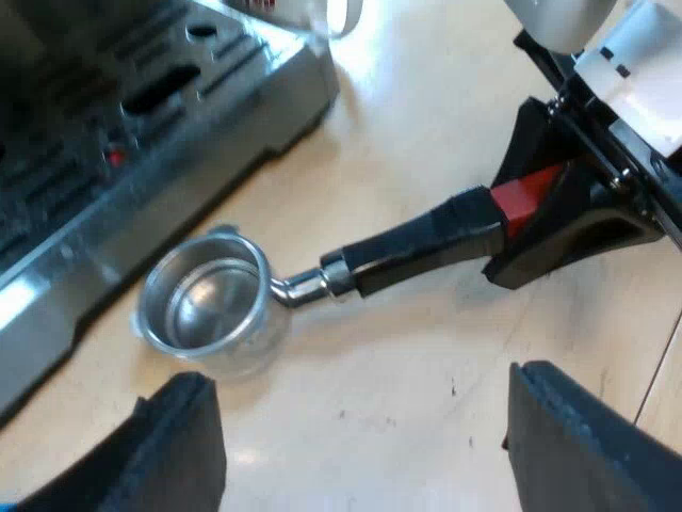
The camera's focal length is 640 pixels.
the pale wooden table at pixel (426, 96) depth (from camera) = 18 in
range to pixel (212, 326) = 13 in
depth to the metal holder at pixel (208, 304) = 13 in
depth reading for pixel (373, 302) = 14 in
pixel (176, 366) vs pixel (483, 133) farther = Pixel (483, 133)
